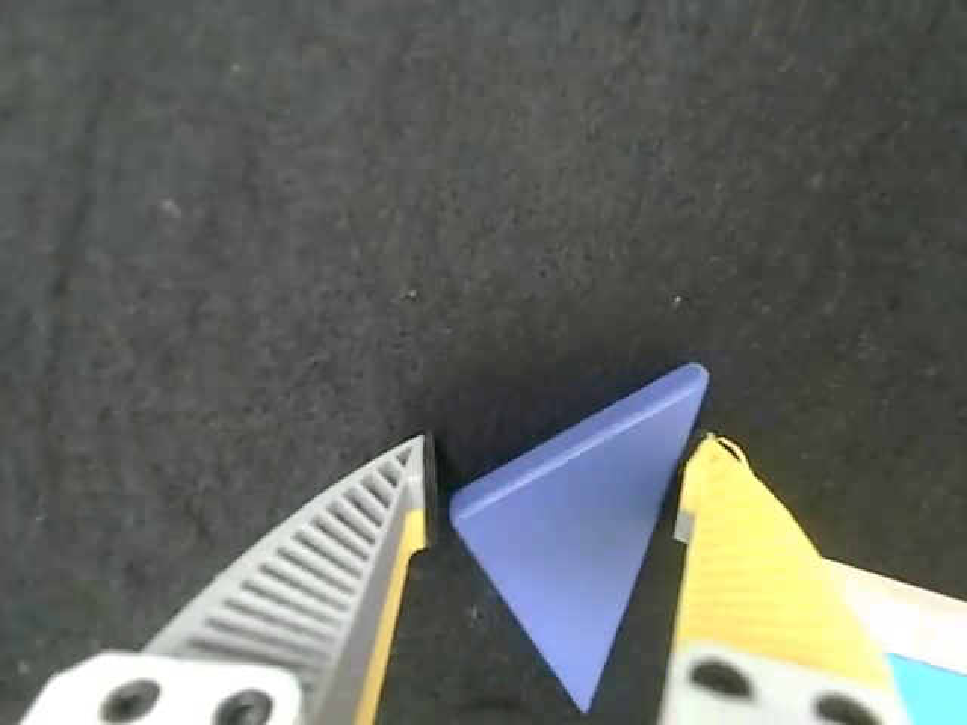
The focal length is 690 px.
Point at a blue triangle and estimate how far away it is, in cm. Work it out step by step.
Pixel: (555, 524)
Edges: (481, 479), (647, 540)
Size in the image = √((647 − 481)² + (540 − 479)²) = 177 px
Actual size ≈ 2.9 cm
Depth = focal length × actual size / size in the image = 690 × 2.9 / 177 = 11.3 cm
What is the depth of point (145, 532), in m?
0.114
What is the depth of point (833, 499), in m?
0.116
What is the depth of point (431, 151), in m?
0.098
